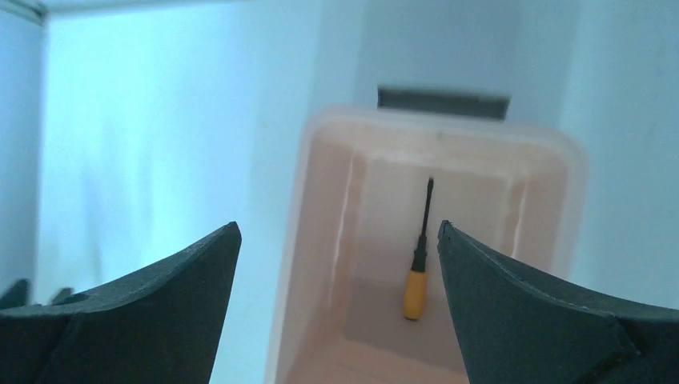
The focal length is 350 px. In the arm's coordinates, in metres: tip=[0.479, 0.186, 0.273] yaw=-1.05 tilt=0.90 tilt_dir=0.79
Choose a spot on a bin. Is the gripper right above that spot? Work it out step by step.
Bin: at (320, 240)
Spot straight below the gripper: (411, 199)
Offset right in the image ≈ -0.080 m
Offset up in the image ≈ -0.038 m
Image right, in the arm's axes = (cos(yaw), sin(yaw)) = (cos(-1.05), sin(-1.05)) = (0.498, -0.867)
Image up, in the arm's axes = (-sin(yaw), cos(yaw)) = (0.867, 0.498)
Move = offset right × image right + offset up × image up = -0.080 × (0.498, -0.867) + (-0.038) × (0.867, 0.498) = (-0.073, 0.050) m
Target = tip + move = (0.479, 0.186) + (-0.073, 0.050) = (0.406, 0.236) m
Length of the move = √((-0.073)² + 0.050²) = 0.088 m
Lined up (within 0.02 m)? 0.088 ≥ 0.02, so no
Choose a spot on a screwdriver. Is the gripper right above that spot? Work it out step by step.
Screwdriver: at (418, 268)
Spot straight below the gripper: (411, 199)
Offset right in the image ≈ 0.011 m
Offset up in the image ≈ -0.078 m
Image right, in the arm's axes = (cos(yaw), sin(yaw)) = (cos(-1.05), sin(-1.05)) = (0.498, -0.867)
Image up, in the arm's axes = (-sin(yaw), cos(yaw)) = (0.867, 0.498)
Move = offset right × image right + offset up × image up = 0.011 × (0.498, -0.867) + (-0.078) × (0.867, 0.498) = (-0.062, -0.048) m
Target = tip + move = (0.479, 0.186) + (-0.062, -0.048) = (0.417, 0.138) m
Length of the move = √((-0.062)² + (-0.048)²) = 0.078 m
Lined up (within 0.02 m)? 0.078 ≥ 0.02, so no
